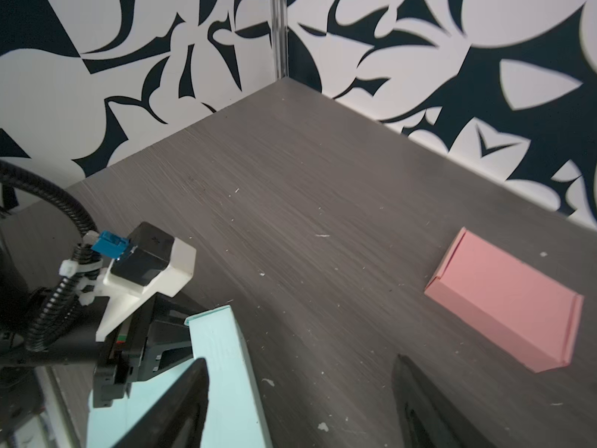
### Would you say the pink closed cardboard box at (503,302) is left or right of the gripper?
Right.

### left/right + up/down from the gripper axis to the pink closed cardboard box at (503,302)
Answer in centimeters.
Right by 24.9 centimetres, then down by 13.4 centimetres.

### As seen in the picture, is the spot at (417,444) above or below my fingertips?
Below.

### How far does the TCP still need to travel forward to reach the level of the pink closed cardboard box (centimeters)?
Approx. 18.2 centimetres.

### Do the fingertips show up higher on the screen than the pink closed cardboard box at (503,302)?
No.

